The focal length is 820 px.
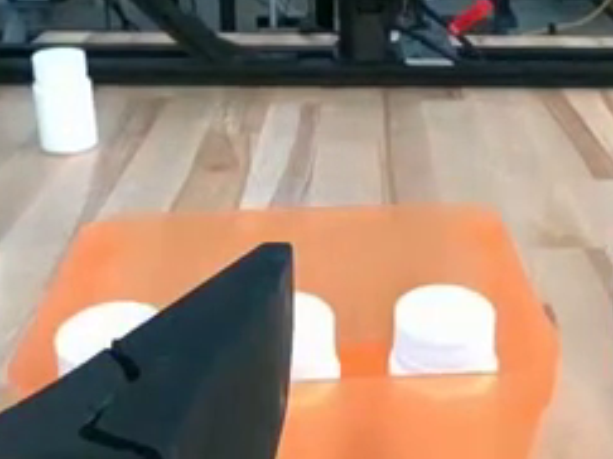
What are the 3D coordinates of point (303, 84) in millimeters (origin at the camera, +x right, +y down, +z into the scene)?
(-1, -137, 767)

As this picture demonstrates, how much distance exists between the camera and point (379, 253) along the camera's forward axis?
38.4 cm

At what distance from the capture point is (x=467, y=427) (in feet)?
0.928

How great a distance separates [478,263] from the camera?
0.376m

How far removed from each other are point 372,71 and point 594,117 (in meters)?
0.207

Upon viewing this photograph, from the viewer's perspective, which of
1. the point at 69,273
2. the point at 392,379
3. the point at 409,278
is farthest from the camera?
the point at 409,278

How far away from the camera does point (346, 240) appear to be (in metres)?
0.384

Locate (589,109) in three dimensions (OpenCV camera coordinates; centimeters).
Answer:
(25.0, -10.5, 69.7)

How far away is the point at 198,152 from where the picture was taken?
63.4cm

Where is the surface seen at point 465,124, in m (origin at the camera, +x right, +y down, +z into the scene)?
(0.134, -0.088, 0.673)

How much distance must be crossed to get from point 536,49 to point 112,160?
1.453 feet

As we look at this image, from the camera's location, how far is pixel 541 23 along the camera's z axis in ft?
11.522

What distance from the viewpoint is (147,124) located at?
2.257 ft

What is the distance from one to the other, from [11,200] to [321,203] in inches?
8.06

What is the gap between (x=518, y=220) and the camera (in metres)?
0.520

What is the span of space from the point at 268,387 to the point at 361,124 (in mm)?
595

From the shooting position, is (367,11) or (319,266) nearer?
(319,266)

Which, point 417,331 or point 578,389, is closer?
point 417,331

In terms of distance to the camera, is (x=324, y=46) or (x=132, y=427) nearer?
(x=132, y=427)

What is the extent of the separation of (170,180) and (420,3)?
11.90 inches

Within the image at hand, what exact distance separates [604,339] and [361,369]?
0.128m

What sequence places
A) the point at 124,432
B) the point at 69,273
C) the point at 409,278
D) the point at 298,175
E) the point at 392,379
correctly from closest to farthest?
the point at 124,432 < the point at 392,379 < the point at 69,273 < the point at 409,278 < the point at 298,175

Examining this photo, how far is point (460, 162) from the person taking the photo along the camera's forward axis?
0.605 m
